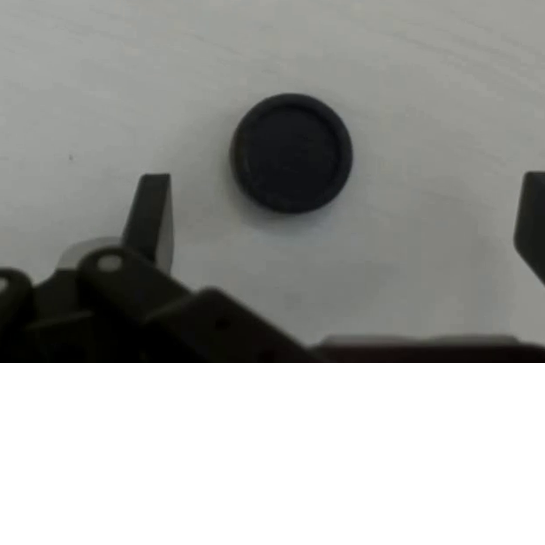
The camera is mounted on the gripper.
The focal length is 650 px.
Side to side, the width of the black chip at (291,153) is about 32 mm.
